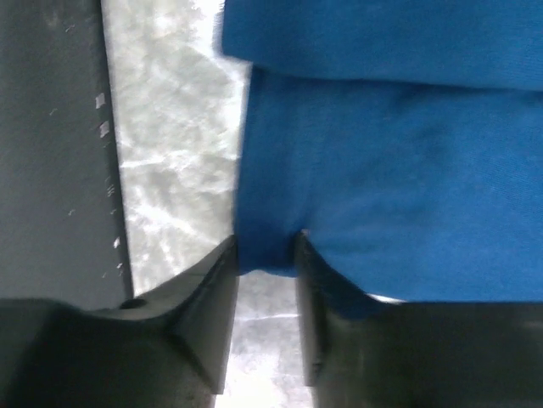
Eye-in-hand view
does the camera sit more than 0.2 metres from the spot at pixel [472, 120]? no
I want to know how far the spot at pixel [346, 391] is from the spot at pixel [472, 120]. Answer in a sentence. Taking depth into account, the spot at pixel [346, 391] and the spot at pixel [472, 120] are 0.112 metres apart.
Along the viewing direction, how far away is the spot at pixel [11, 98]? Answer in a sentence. The estimated depth of the spot at pixel [11, 98] from the camera is 0.127 metres.
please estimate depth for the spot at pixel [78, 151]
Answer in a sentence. From where the picture was taken, the spot at pixel [78, 151] is about 0.136 metres away.
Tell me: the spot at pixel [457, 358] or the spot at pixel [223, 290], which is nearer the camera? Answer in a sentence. Comparing how far the spot at pixel [457, 358] and the spot at pixel [223, 290] are from the camera, the nearer is the spot at pixel [457, 358].
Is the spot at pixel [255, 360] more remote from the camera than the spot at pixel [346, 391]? yes
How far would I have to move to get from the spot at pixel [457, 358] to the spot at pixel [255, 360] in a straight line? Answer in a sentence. From the spot at pixel [457, 358] to the spot at pixel [255, 360] it is 0.175 metres.
